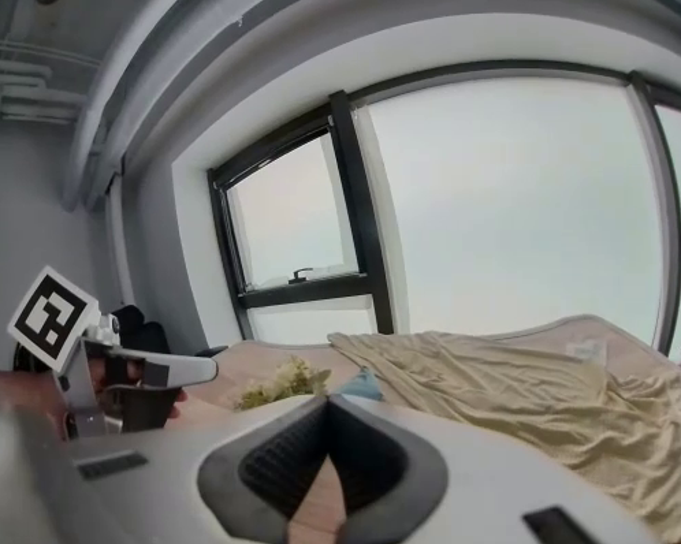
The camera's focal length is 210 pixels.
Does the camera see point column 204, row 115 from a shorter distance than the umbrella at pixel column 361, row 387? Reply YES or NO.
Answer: NO.
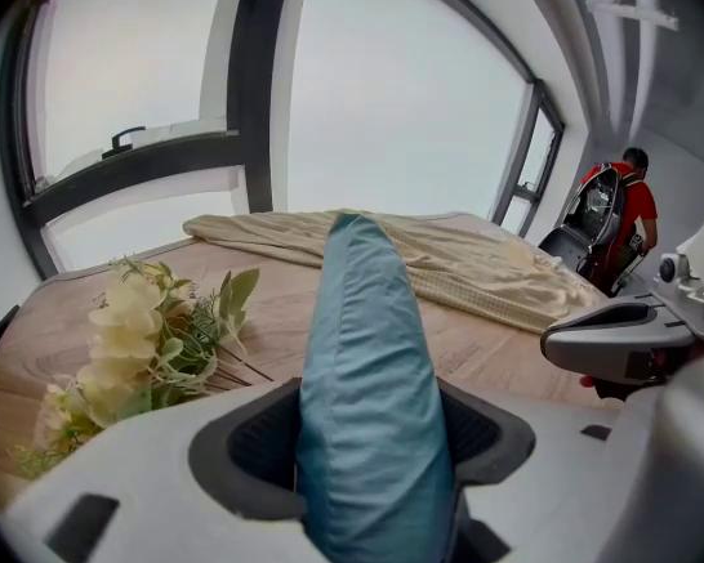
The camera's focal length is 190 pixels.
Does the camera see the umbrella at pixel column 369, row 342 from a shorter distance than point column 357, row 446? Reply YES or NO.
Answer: NO.
